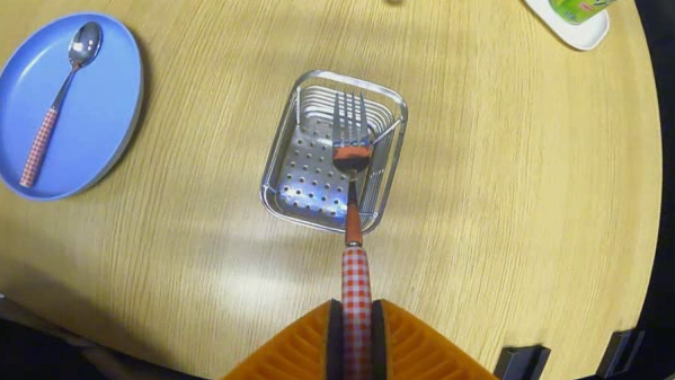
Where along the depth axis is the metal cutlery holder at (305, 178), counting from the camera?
29.7 cm
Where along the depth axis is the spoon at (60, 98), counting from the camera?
28.1 cm
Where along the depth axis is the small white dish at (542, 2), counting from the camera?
32.8 cm
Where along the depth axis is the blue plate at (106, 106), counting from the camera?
28.9 cm
